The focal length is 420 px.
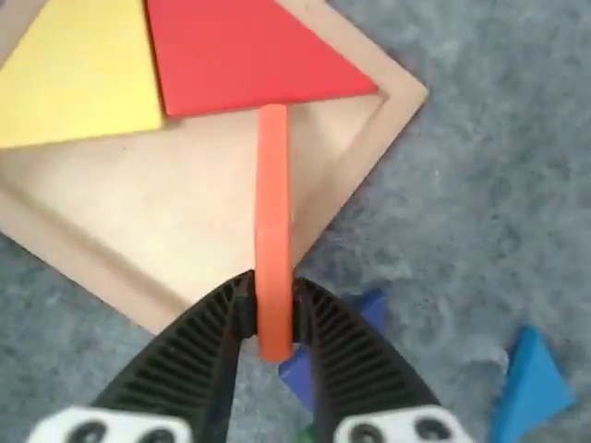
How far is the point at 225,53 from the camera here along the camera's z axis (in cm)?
13.1

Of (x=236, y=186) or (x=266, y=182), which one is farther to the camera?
(x=236, y=186)

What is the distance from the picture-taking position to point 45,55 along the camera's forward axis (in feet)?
0.419

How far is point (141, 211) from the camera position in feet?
0.471

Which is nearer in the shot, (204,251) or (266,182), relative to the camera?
(266,182)

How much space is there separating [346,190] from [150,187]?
0.219 ft

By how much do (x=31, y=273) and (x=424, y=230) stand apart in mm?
141

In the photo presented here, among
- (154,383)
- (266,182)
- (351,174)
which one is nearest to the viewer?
(154,383)

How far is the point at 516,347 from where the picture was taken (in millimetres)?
160

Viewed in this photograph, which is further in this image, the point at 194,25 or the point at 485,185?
the point at 485,185

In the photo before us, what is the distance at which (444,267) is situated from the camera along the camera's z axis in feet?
0.508

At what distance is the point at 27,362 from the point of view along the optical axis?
0.152 m

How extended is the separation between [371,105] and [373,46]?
1.8cm

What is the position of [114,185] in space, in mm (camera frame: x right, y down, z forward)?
(-64, -13, 142)

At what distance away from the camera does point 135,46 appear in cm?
12.9

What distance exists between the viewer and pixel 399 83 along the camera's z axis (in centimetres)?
13.7

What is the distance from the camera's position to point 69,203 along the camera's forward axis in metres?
0.141

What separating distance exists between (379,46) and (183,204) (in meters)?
0.087

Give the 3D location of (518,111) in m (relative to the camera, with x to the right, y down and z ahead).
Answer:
(0.076, -0.039, 0.149)

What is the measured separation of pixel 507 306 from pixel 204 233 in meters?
0.116

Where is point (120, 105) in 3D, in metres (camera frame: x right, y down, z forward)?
(-0.058, -0.036, 0.131)

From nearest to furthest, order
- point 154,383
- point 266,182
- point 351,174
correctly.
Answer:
point 154,383 → point 266,182 → point 351,174

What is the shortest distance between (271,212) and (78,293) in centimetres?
8.5
